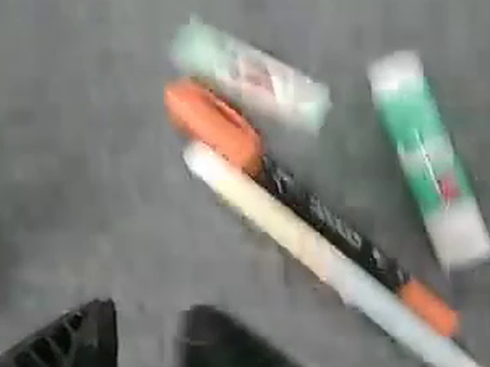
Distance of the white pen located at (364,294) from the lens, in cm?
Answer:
It's roughly 26.9 centimeters from the lens.
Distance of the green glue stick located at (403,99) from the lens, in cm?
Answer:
It's roughly 27.3 centimeters from the lens.
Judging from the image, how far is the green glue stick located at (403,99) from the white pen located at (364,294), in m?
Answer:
Around 0.074 meters.
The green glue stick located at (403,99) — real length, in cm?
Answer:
close to 8.7 centimeters
